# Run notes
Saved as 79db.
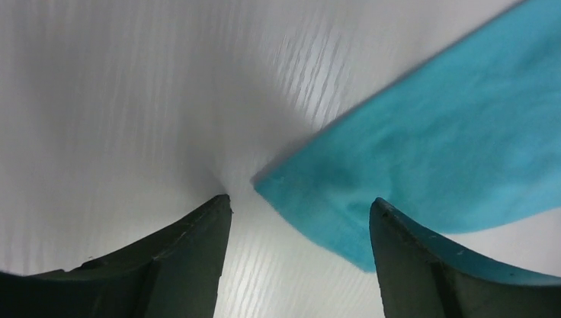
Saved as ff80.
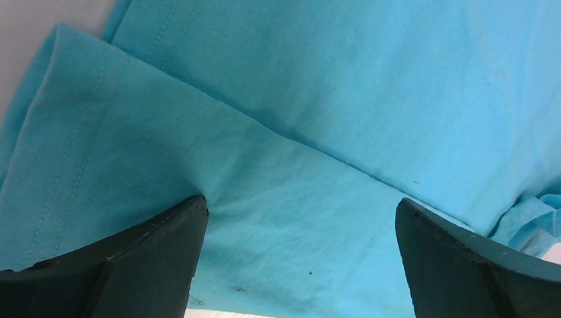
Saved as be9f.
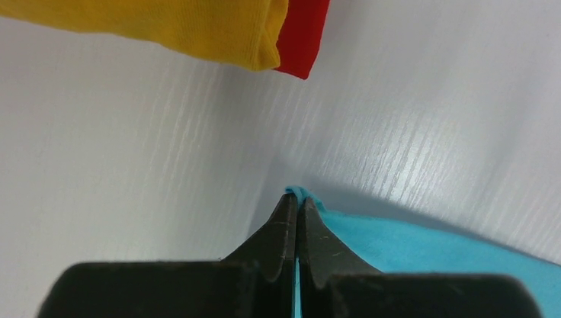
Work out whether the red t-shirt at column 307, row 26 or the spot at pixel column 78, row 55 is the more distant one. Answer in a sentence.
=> Given the red t-shirt at column 307, row 26 and the spot at pixel column 78, row 55, the farther one from the lens is the spot at pixel column 78, row 55.
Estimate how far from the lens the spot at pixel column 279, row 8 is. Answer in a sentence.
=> Measured from the camera, the spot at pixel column 279, row 8 is 83 mm away.
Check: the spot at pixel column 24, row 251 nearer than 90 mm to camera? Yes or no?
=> No.
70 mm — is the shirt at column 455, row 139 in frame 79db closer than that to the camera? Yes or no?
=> No.
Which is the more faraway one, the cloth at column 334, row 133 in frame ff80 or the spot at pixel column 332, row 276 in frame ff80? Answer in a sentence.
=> Seen from the camera, of the cloth at column 334, row 133 in frame ff80 and the spot at pixel column 332, row 276 in frame ff80 the further one is the spot at pixel column 332, row 276 in frame ff80.
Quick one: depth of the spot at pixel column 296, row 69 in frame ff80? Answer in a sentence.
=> The distance between the lens and the spot at pixel column 296, row 69 in frame ff80 is 147 mm.
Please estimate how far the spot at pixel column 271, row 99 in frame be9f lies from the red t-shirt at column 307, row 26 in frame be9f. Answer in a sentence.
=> The straight-line distance between the spot at pixel column 271, row 99 in frame be9f and the red t-shirt at column 307, row 26 in frame be9f is 47 mm.
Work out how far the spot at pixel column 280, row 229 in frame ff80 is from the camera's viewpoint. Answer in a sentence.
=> The photo places the spot at pixel column 280, row 229 in frame ff80 at a depth of 181 mm.
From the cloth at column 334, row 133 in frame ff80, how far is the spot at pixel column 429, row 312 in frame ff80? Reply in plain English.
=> Straight-line distance, the cloth at column 334, row 133 in frame ff80 to the spot at pixel column 429, row 312 in frame ff80: 96 mm.
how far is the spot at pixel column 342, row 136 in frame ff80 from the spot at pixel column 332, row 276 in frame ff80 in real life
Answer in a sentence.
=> Taking depth into account, the spot at pixel column 332, row 276 in frame ff80 and the spot at pixel column 342, row 136 in frame ff80 are 103 mm apart.
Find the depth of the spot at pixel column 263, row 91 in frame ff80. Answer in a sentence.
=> The spot at pixel column 263, row 91 in frame ff80 is at a depth of 144 mm.
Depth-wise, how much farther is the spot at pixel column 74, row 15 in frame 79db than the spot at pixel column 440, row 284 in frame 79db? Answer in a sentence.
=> Behind the spot at pixel column 440, row 284 in frame 79db, at a greater camera distance, sits the spot at pixel column 74, row 15 in frame 79db, by 35 mm.
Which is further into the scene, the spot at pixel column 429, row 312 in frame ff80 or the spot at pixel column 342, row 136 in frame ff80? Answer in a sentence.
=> Between the spot at pixel column 429, row 312 in frame ff80 and the spot at pixel column 342, row 136 in frame ff80, the one lying at greater depth is the spot at pixel column 342, row 136 in frame ff80.
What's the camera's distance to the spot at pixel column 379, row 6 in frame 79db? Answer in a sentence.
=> The scene depth at the spot at pixel column 379, row 6 in frame 79db is 131 mm.
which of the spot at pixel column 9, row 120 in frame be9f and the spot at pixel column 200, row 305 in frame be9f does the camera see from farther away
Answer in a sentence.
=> For the spot at pixel column 9, row 120 in frame be9f versus the spot at pixel column 200, row 305 in frame be9f, the deeper object is the spot at pixel column 9, row 120 in frame be9f.
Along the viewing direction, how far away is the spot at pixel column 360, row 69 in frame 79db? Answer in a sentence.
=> By my estimate, the spot at pixel column 360, row 69 in frame 79db is 141 mm from the camera.
